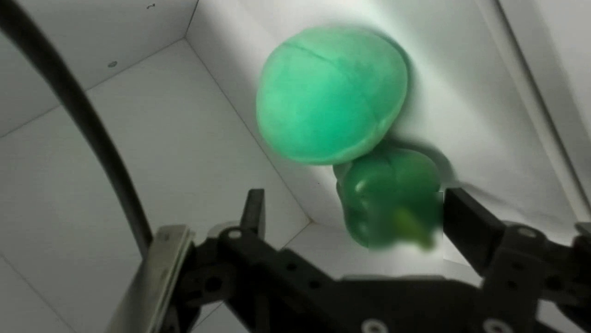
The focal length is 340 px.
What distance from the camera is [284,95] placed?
146 mm

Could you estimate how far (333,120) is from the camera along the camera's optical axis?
5.55 inches

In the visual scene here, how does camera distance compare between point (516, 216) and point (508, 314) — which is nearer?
point (508, 314)

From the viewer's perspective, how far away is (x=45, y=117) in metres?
0.292

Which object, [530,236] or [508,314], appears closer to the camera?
[508,314]

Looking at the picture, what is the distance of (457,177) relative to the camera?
169 millimetres

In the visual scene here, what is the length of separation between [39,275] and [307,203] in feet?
0.802

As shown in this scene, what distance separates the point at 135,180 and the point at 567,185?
12.27 inches

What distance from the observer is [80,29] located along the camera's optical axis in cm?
20.9

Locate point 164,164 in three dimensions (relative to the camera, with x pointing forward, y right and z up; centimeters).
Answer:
(32.4, -12.5, 0.2)

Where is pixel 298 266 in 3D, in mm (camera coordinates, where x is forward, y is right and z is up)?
(92, 1, -27)

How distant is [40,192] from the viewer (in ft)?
0.947

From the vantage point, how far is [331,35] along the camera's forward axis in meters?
0.145

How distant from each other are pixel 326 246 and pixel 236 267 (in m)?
0.217

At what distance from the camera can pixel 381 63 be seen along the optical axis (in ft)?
0.458

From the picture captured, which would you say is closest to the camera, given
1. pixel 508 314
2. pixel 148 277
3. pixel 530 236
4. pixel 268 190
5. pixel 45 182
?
pixel 508 314

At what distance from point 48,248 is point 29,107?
4.65 inches

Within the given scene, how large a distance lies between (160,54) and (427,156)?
265mm

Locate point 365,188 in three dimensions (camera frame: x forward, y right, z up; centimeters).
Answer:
(15.9, 3.3, -1.0)

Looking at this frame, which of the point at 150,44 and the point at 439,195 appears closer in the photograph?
the point at 439,195

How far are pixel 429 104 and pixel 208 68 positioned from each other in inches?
9.72

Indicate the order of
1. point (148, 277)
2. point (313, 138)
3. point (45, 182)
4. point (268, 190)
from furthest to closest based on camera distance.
point (268, 190), point (45, 182), point (313, 138), point (148, 277)

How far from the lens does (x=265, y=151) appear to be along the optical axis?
0.358m
